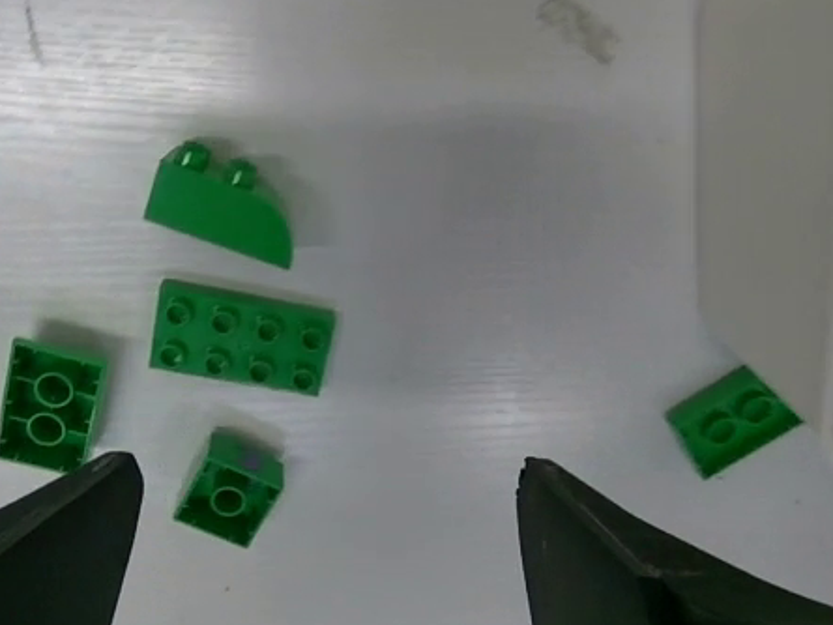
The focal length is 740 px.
Relative to the gripper, is the square green brick near (236, 487) on the right?
=> No.
To end up at the square green brick near (236, 487), should the small green brick near (53, 401) be nudged left or right?
=> Right.
